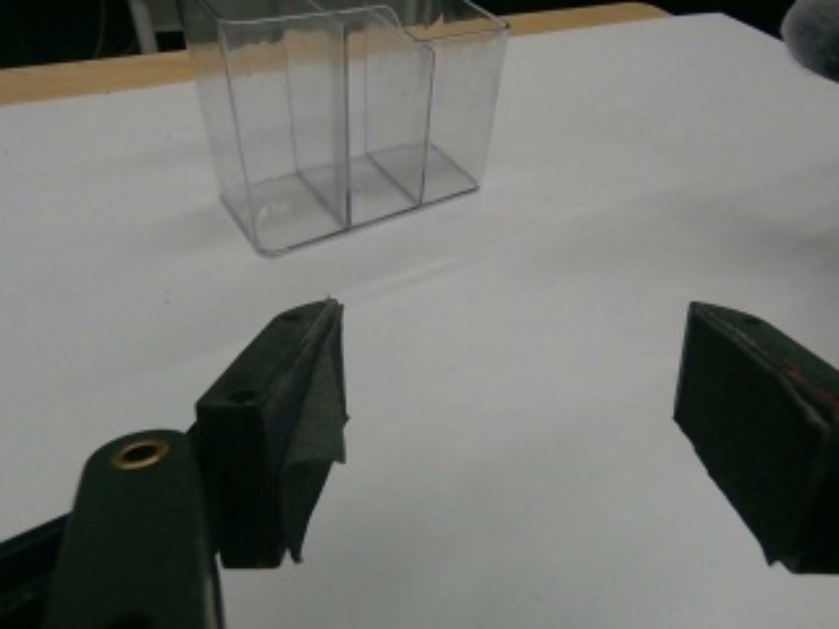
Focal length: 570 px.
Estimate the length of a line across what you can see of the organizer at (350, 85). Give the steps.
Physical span ≈ 13.1 cm
Opposite edges: (208, 127), (491, 127)
Apparent span = 491 - 208 = 283 px
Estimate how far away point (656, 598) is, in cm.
17.2
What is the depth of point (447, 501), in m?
0.186
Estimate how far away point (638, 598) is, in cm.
17.2
